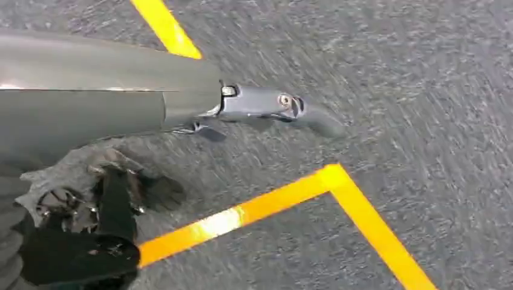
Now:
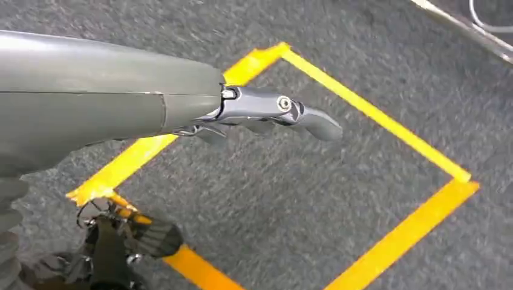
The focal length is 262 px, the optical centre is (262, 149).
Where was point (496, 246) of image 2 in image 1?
[451, 247]
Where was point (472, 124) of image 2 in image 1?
[465, 134]
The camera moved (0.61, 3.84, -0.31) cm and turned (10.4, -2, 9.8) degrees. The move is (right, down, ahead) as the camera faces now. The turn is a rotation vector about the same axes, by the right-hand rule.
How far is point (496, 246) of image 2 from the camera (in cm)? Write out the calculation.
Match in image 1: (451, 247)
Lens distortion: small
With the camera's turn undone = (451, 247) rotated by (-10.4, 2, -9.8) degrees = (501, 270)
Disparity in y = 270 - 246 = 24 px
Pixels from centre = 270 - 149 = 121 px
Depth = (focal length · move down - pixels from centre · move ahead) / disparity = (262 · 3.84 - 121 · (-0.31)) / 24 = (1006.08 - (-37.51)) / 24 = 1043.59 / 24 = 43.5 cm
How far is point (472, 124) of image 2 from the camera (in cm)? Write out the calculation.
Match in image 1: (465, 134)
Lens distortion: small
With the camera's turn undone = (465, 134) rotated by (-10.4, 2, -9.8) degrees = (477, 146)
Disparity in y = 146 - 124 = 22 px
Pixels from centre = 146 - 149 = -3 px
Depth = (focal length · move down - pixels from centre · move ahead) / disparity = (262 · 3.84 - (-3) · (-0.31)) / 22 = (1006.08 - 0.93) / 22 = 1005.15 / 22 = 45.7 cm
